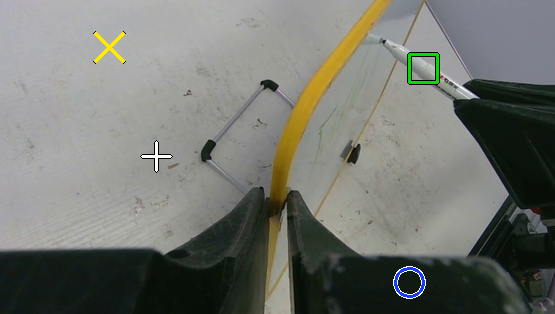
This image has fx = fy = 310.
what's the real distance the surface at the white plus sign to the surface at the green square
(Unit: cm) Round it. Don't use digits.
Twenty-seven centimetres.
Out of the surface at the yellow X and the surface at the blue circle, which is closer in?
The surface at the blue circle.
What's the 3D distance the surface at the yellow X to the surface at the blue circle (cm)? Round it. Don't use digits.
Forty centimetres.
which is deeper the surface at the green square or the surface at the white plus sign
The surface at the white plus sign.
